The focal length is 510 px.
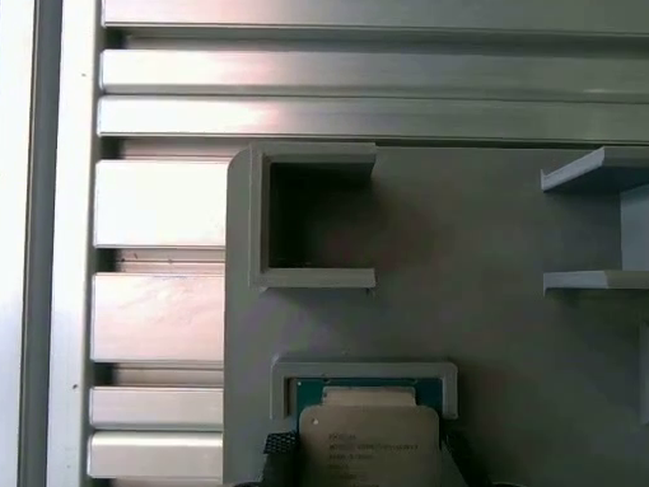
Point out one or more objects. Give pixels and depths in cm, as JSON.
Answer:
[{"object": "cpu", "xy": [365, 460], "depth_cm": 14.9}]

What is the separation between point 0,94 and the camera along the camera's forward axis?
18.2 centimetres

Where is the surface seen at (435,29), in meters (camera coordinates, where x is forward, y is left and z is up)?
(0.182, -0.040, 0.077)

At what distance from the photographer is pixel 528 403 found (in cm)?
16.6

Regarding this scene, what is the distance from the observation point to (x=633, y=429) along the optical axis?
0.165 meters

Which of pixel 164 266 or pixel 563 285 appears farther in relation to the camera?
pixel 164 266

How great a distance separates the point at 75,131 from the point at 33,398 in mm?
95

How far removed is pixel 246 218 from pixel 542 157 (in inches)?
4.08

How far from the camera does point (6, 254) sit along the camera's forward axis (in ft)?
0.585

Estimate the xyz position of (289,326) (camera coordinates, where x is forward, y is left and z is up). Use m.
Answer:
(0.168, 0.012, -0.028)

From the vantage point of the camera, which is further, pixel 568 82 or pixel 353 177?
pixel 568 82

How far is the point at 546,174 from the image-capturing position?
170 mm

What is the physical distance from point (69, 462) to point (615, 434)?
0.615ft

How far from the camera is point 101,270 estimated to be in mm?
182

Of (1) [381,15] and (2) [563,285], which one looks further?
(1) [381,15]

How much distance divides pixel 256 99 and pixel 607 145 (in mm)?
127

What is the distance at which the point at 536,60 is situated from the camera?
181 millimetres

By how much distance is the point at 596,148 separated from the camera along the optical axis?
0.179m
